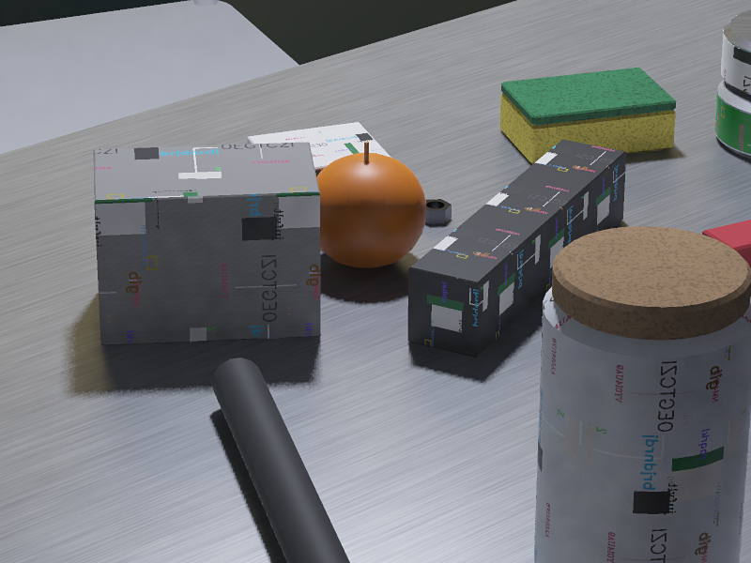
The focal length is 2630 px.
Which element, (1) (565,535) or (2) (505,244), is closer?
(1) (565,535)

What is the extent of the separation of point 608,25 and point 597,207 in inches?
14.11

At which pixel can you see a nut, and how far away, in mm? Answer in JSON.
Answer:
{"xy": [437, 211], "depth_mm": 1488}

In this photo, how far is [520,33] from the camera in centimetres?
177.2

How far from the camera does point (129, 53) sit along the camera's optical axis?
298.6 centimetres

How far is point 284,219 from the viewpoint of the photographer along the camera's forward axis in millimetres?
1333

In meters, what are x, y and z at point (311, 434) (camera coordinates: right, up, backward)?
(-0.031, -0.074, -1.269)

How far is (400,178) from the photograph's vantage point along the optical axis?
141.3 cm

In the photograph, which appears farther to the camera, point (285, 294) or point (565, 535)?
point (285, 294)

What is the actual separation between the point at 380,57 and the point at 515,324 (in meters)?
0.397

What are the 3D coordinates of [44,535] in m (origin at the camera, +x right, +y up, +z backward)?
(-0.149, -0.114, -1.185)

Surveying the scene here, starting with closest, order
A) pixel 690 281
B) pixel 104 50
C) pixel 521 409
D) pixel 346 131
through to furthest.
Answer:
1. pixel 690 281
2. pixel 521 409
3. pixel 346 131
4. pixel 104 50

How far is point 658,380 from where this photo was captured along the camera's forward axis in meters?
1.066

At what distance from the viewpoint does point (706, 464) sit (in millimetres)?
1090

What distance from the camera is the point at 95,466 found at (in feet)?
4.071

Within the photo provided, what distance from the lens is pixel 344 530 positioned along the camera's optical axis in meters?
1.189

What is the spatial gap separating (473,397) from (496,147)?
32.1 cm

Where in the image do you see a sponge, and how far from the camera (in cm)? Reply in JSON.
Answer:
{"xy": [588, 112], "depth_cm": 156.2}

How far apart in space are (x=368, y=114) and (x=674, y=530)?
59.4 cm
